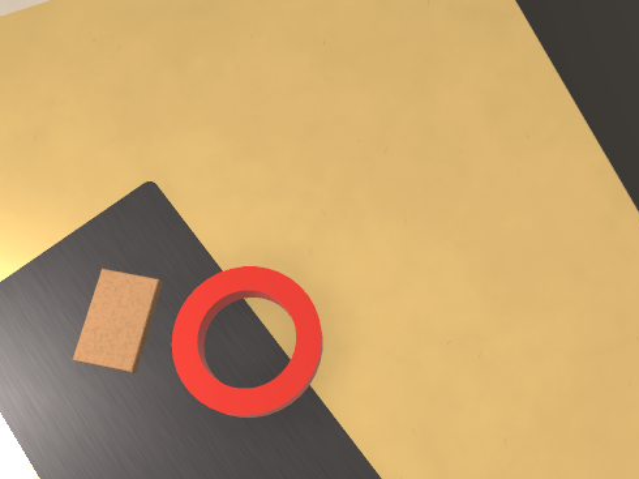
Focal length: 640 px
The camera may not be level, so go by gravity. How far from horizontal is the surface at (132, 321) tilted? 0 degrees
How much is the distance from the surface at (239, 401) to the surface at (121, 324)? 12 centimetres
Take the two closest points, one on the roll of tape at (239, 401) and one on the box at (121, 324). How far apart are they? 3 centimetres
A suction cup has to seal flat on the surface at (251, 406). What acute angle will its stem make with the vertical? 1 degree
